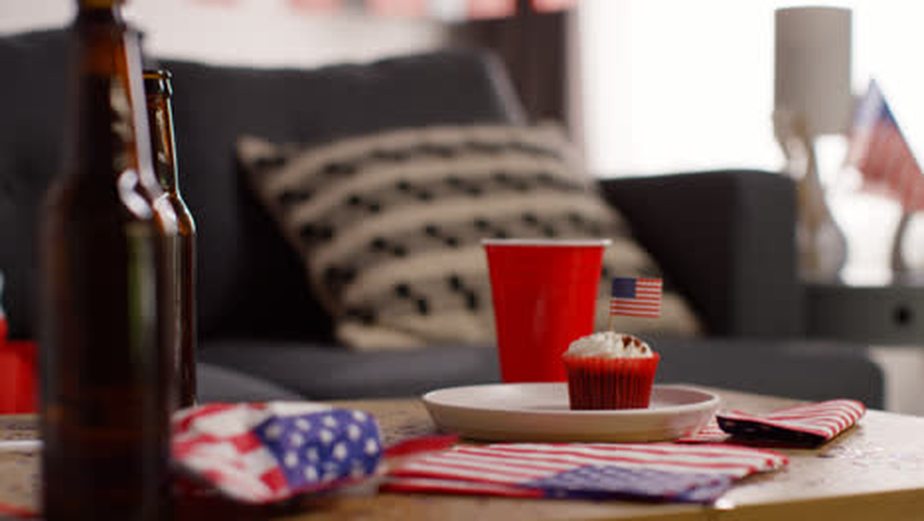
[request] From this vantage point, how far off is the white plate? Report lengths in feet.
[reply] approximately 3.6 feet
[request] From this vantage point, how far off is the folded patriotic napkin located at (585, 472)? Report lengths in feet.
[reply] approximately 3.2 feet
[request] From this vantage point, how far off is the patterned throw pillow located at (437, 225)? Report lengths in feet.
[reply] approximately 7.1 feet
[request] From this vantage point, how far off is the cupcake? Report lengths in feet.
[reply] approximately 3.8 feet
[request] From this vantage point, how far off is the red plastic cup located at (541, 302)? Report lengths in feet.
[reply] approximately 4.2 feet
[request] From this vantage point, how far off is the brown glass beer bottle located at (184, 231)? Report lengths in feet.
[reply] approximately 3.7 feet
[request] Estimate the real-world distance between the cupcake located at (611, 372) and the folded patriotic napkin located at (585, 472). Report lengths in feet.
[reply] approximately 0.6 feet
